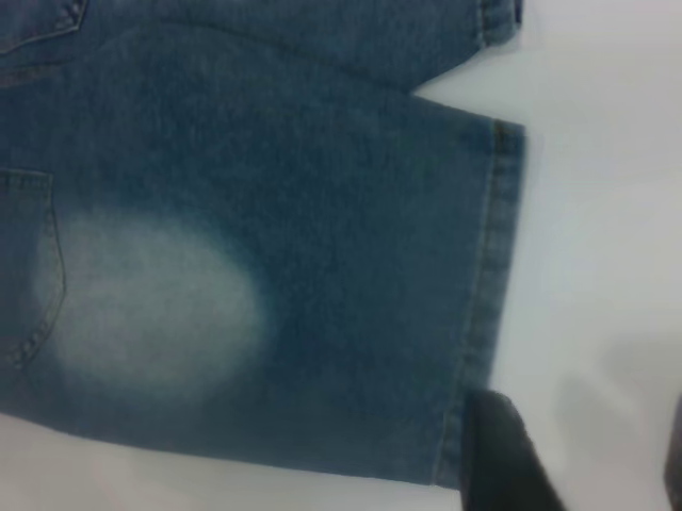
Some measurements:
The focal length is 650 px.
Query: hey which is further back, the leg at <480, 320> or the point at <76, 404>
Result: the point at <76, 404>
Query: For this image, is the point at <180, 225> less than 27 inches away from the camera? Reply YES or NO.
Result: YES
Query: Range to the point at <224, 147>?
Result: 14.5 inches
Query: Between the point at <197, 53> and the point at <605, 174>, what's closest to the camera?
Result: the point at <605, 174>
